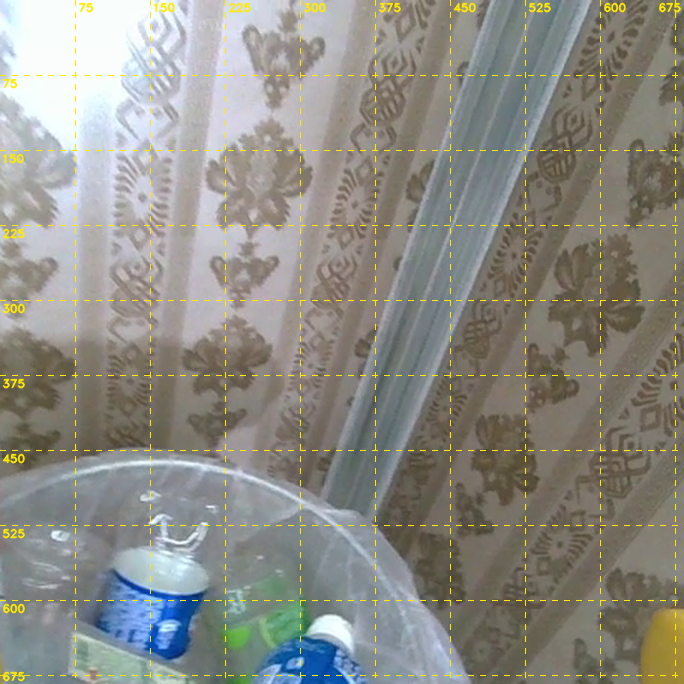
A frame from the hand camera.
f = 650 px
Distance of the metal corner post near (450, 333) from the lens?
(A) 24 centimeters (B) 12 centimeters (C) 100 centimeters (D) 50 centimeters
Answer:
(D)
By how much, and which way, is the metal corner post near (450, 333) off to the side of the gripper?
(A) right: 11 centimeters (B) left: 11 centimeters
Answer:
(A)
